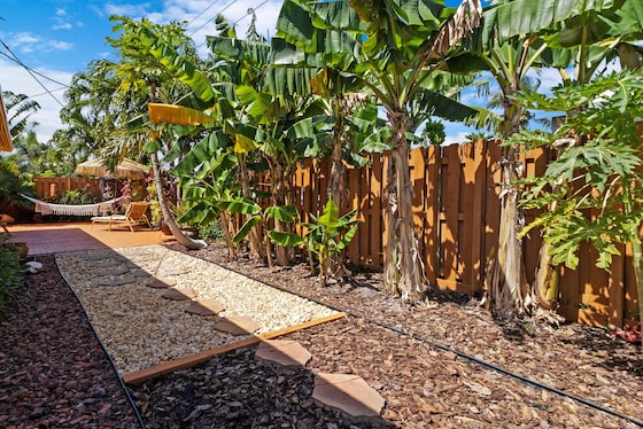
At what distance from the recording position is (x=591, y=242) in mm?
3560

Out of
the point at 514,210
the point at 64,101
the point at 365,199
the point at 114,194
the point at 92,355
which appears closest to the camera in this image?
the point at 92,355

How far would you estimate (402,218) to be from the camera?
169 inches

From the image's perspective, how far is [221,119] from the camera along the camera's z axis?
232 inches

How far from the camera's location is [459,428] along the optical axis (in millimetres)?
2237

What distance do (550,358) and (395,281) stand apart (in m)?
1.73

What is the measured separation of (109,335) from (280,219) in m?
2.69

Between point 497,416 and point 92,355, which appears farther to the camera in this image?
point 92,355

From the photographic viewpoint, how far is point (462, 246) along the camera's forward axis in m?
4.63

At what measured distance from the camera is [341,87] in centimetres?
451

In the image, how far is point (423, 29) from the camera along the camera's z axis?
143 inches

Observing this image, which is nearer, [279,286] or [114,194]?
[279,286]

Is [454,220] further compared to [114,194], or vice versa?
[114,194]

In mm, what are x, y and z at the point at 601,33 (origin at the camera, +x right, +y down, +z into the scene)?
(2359, -1534, 3223)

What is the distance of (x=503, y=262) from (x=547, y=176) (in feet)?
3.88

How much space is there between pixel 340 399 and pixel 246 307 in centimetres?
218

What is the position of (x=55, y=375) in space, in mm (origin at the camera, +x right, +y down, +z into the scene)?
(-2016, 1220, 2749)

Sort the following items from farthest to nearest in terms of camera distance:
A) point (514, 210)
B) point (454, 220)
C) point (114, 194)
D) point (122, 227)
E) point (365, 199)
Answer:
point (114, 194) > point (122, 227) > point (365, 199) > point (454, 220) > point (514, 210)

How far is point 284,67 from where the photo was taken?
15.0ft

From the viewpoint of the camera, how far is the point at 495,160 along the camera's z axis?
165 inches

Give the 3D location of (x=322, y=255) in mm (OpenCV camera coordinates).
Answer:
(0, 559, 5146)

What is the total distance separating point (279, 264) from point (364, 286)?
1854mm

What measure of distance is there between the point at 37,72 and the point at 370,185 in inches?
209
